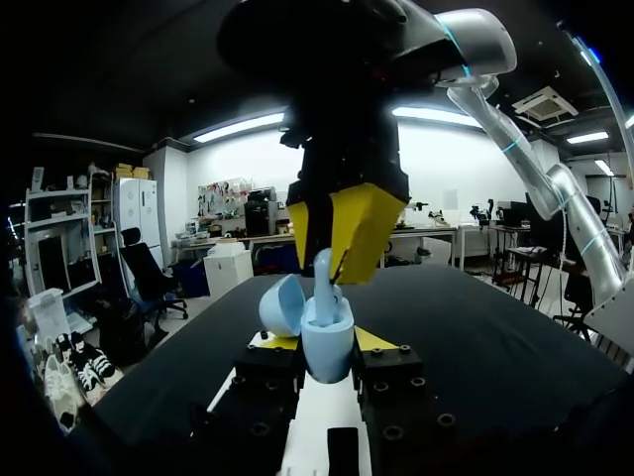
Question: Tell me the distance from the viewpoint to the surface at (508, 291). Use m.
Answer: Maybe 1.88 metres.

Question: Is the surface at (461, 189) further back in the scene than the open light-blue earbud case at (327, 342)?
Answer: yes

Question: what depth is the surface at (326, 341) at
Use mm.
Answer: The camera is 78 millimetres from the surface at (326, 341).

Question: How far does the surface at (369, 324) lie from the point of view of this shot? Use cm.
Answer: 33 centimetres or so.

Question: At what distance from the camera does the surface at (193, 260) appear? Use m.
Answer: The camera is 2.91 metres from the surface at (193, 260).

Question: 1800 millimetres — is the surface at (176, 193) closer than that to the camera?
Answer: no

